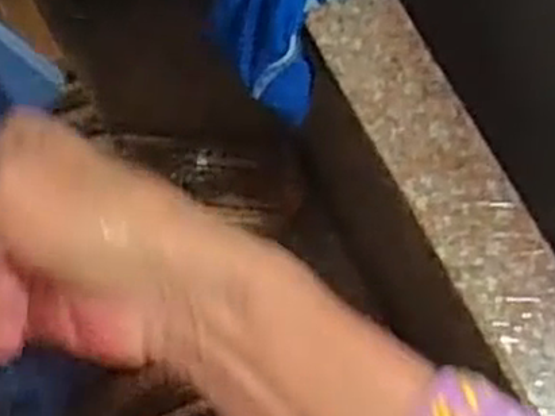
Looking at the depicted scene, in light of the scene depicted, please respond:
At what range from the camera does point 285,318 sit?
0.294 m

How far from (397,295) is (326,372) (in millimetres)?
300

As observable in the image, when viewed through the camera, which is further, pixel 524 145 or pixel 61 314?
pixel 524 145

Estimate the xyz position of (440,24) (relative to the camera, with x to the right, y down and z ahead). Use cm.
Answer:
(9.5, -10.7, 57.3)

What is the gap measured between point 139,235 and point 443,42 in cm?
33.7

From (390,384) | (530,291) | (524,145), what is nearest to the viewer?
(390,384)

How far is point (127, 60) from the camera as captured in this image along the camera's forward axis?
651 millimetres

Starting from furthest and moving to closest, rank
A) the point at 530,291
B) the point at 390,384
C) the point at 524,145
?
the point at 524,145, the point at 530,291, the point at 390,384

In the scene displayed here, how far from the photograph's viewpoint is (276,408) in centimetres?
29.6

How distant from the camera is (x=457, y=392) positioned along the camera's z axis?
0.289 meters

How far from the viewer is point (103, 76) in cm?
65.4

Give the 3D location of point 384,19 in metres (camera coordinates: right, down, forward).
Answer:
(0.051, -0.091, 0.470)

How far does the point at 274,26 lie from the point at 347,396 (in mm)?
206

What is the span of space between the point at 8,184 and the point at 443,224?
224mm

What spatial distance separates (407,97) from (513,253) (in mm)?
85

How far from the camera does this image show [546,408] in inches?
17.32

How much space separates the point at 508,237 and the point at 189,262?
206 mm

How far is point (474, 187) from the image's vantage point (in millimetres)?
454

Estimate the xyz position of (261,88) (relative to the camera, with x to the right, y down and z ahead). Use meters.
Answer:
(-0.008, -0.055, 0.453)

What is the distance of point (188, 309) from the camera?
0.970 feet

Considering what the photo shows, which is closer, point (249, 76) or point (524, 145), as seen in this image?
point (249, 76)

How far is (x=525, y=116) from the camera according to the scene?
546mm
